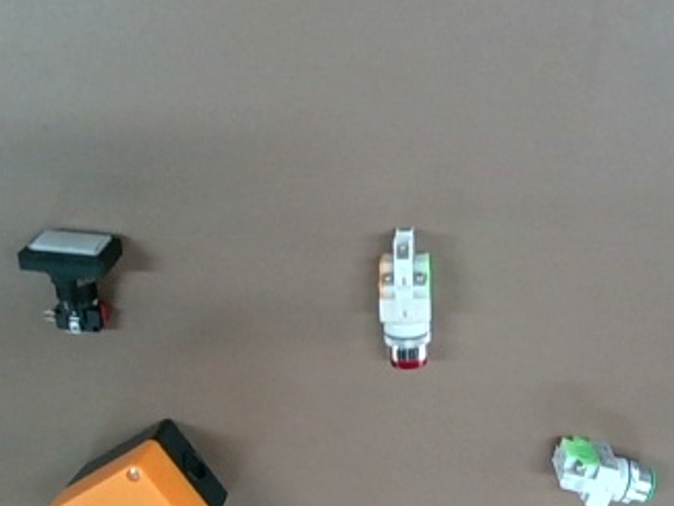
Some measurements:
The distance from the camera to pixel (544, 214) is 48.3 cm.
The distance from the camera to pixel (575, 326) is 49.9 cm.
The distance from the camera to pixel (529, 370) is 51.0 cm.
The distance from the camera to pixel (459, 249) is 49.4 cm.
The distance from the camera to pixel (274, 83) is 48.1 cm.
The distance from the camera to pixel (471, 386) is 51.7 cm.
